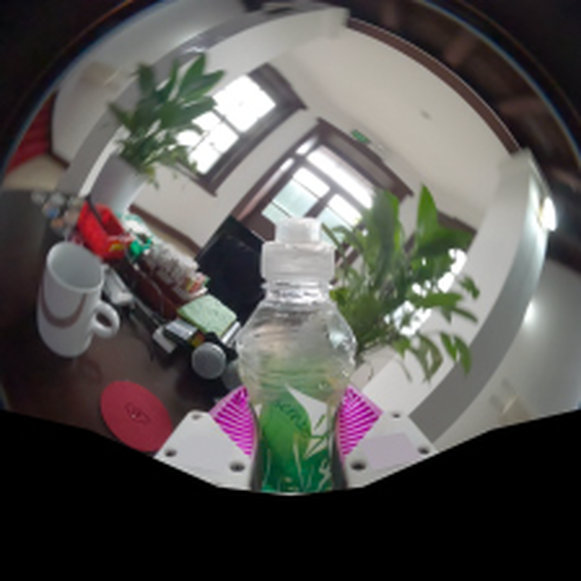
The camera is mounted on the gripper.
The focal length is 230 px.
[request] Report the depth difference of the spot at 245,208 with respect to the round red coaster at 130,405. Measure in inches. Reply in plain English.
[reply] 114.0 in farther.
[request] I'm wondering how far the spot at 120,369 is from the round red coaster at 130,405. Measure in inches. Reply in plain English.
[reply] ~2.1 in
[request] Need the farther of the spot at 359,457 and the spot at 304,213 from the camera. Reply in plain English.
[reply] The spot at 304,213 is farther.
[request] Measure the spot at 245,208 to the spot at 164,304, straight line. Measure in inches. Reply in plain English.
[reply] About 117.7 in.
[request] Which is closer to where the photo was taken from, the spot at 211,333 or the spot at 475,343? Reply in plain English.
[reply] The spot at 211,333 is nearer.
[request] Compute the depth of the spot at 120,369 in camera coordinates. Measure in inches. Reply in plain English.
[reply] Depth: 8.1 in.
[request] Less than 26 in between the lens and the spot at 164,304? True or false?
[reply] True
